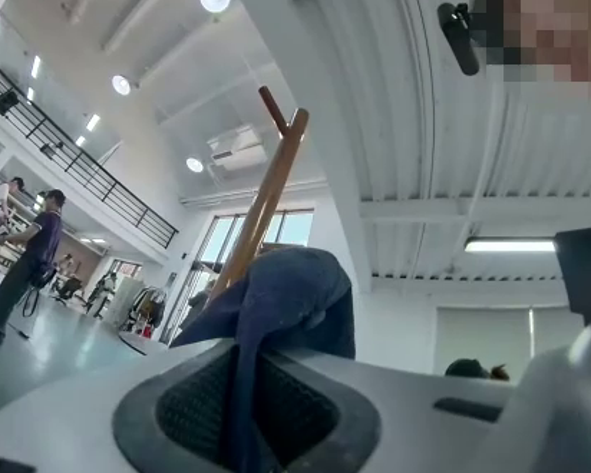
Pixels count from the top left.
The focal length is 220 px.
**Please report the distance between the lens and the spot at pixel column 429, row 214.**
2.1m.

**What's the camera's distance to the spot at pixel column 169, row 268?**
5.3m.

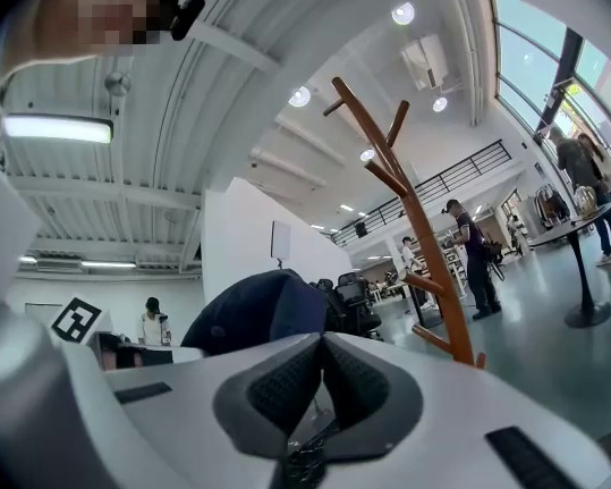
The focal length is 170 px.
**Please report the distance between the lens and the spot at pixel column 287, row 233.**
2.1m.

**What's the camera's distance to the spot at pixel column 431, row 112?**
4.0m.

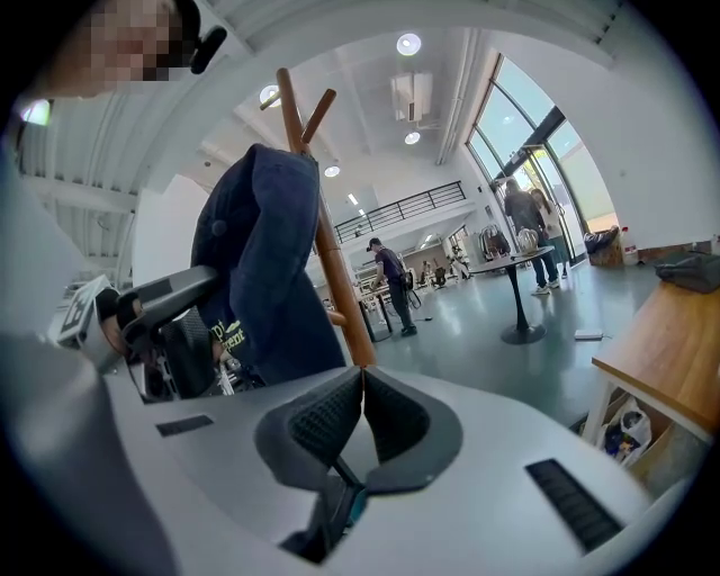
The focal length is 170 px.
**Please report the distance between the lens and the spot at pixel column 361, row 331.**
0.3m.

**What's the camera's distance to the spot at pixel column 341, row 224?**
6.0m.

